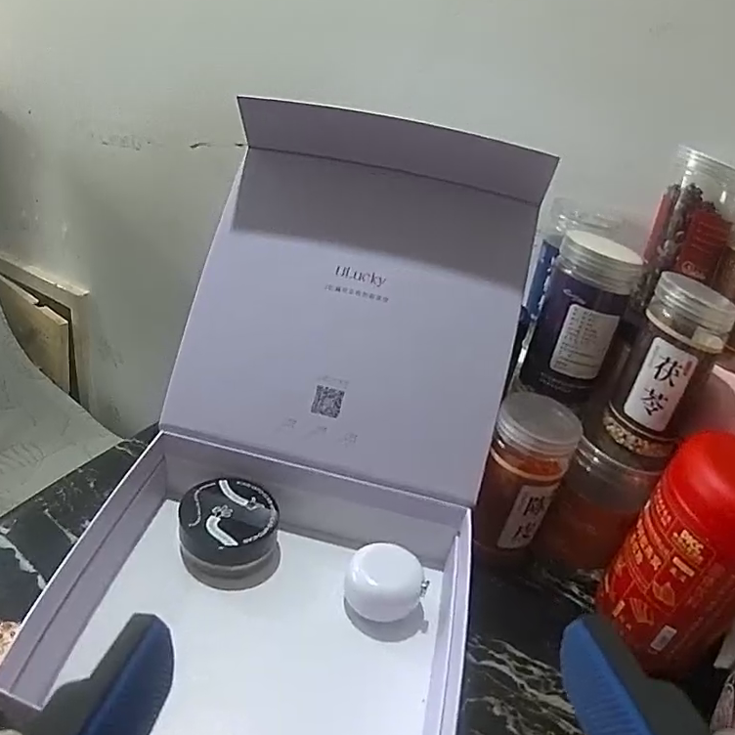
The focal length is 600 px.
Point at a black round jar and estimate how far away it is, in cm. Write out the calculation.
Position in the image: (231, 530)
Opposite edges: (179, 528), (277, 528)
Apparent size = 277 - 179 = 98 px
Actual size ≈ 6.3 cm
Distance from the camera = focal length · actual size / apparent size = 600 · 6.3 / 98 = 38.6 cm
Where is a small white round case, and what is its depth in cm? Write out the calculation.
Position in the image: (387, 593)
Opposite edges: (374, 623), (393, 543)
Apparent size = √((393 - 374)² + (623 - 543)²) = 82 px
Actual size ≈ 5.2 cm
Distance from the camera = focal length · actual size / apparent size = 600 · 5.2 / 82 = 38.0 cm
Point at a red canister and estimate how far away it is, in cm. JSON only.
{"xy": [705, 553], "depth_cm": 31.1}
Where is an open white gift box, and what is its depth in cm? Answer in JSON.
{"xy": [451, 720], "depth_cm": 27.3}
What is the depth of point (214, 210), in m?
0.656
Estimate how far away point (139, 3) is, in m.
0.566
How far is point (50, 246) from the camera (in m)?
0.869
